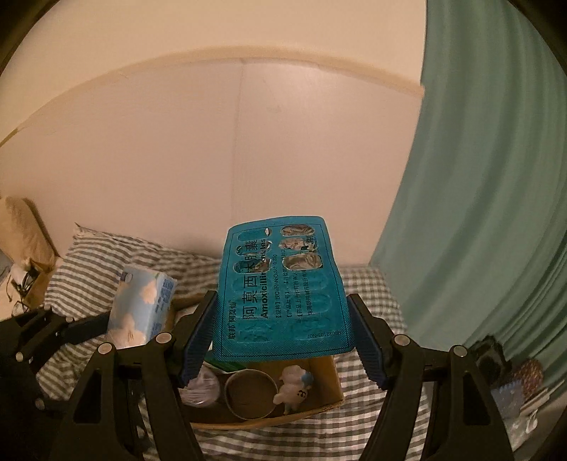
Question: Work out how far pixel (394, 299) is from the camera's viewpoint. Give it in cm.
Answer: The estimated depth of pixel (394, 299) from the camera is 44cm.

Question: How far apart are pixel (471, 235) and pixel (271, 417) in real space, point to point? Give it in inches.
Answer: The distance from pixel (471, 235) to pixel (271, 417) is 29in.

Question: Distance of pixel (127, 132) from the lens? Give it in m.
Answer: In this image, the depth of pixel (127, 132) is roughly 0.33m.

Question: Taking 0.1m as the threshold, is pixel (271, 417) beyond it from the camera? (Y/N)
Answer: Y.

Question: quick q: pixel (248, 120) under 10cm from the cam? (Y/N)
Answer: N.

